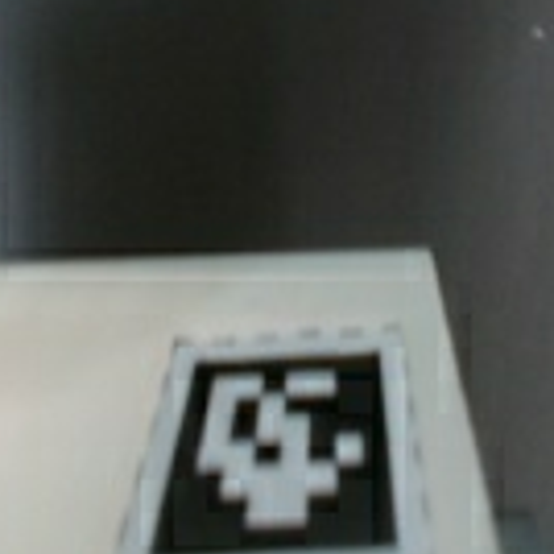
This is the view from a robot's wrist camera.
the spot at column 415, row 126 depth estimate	13 centimetres
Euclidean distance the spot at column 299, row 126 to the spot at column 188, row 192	2 centimetres
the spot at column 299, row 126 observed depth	13 centimetres
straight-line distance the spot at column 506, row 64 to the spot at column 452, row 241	2 centimetres
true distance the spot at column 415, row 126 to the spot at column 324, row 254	2 centimetres
